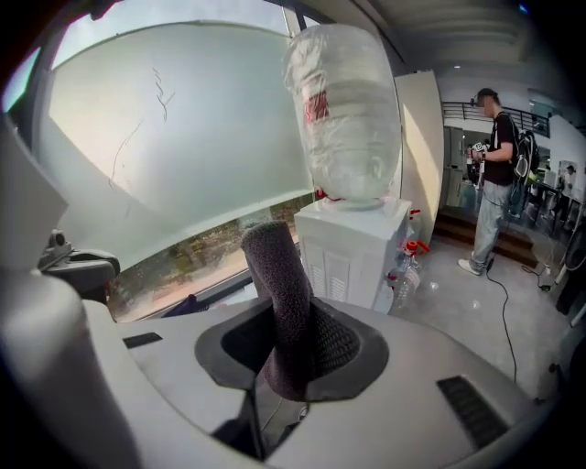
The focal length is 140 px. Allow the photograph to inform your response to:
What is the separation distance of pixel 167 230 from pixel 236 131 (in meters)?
0.618

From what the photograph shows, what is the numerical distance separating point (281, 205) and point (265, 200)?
165 millimetres

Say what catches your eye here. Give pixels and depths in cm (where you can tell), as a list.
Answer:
- person (494, 179)
- cloth (277, 274): 8.8 cm
- dispenser (352, 246): 29.8 cm

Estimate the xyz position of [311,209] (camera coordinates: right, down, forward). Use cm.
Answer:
(5.4, -6.7, 41.3)

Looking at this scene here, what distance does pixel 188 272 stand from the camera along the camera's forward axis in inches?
28.27

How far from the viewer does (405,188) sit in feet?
3.953

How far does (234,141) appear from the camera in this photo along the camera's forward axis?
0.621m

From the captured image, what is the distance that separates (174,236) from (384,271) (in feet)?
2.810

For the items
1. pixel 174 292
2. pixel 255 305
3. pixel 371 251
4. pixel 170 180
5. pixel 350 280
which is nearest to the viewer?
pixel 255 305

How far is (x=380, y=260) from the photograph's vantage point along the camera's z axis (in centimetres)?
25.5

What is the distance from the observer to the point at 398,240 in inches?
11.38

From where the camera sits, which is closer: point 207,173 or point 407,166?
point 207,173

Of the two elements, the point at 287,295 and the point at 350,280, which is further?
the point at 350,280

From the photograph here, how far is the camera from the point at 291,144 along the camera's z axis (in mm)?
808

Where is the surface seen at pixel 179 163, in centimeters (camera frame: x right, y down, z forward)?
(-53.9, -31.9, 50.1)

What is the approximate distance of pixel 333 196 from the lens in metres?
0.372

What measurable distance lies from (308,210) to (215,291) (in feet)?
2.320

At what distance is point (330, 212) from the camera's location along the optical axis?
14.38 inches
